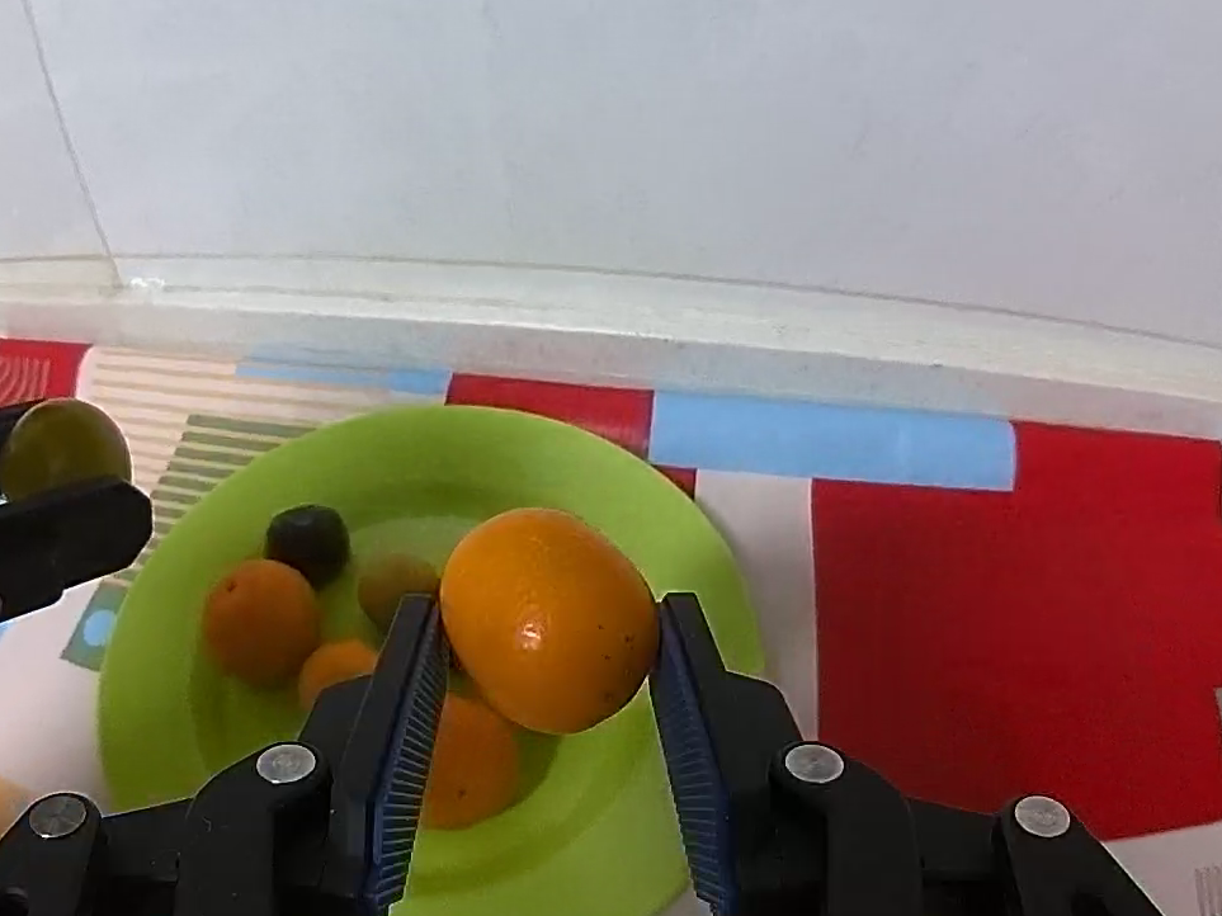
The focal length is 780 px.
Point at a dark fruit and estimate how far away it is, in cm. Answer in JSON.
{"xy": [308, 537], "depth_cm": 25.9}
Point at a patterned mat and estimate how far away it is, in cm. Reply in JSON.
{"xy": [1044, 613], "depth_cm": 24.2}
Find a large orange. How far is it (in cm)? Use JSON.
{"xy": [550, 638], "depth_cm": 9.7}
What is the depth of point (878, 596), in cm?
25.8
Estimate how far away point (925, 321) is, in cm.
29.1
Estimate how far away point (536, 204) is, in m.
0.294
